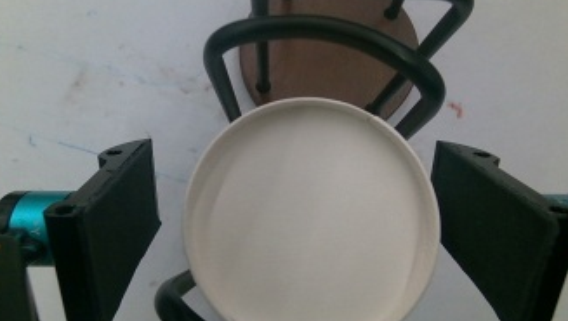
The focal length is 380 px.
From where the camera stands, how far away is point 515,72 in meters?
0.237

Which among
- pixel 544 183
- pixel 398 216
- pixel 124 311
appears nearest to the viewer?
pixel 398 216

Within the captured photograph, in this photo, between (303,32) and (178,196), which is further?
(178,196)

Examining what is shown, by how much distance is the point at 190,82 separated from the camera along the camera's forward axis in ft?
0.759

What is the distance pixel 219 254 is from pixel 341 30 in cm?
6.1

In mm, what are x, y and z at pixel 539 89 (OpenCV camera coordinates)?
(152, -43, 234)

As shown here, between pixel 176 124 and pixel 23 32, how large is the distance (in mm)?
126

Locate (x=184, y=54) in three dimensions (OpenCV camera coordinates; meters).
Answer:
(-0.063, -0.068, 0.235)

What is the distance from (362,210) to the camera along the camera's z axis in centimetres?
8.5

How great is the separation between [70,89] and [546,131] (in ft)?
0.948

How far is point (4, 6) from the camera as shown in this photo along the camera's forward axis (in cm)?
24.0

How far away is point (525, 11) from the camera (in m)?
0.246

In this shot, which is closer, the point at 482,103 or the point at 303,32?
the point at 303,32

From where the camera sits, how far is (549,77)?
23.6cm

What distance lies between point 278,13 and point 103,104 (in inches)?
4.83

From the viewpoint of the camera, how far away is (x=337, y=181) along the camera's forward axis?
86 mm

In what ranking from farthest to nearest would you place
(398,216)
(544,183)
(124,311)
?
(544,183) > (124,311) > (398,216)

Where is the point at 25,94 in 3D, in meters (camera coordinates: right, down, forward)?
(-0.165, -0.042, 0.226)

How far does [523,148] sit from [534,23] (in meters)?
0.083

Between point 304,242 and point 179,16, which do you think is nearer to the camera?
point 304,242

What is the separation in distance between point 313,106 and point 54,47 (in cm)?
22.4

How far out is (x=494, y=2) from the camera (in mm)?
247

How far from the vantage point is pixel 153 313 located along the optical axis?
201 mm
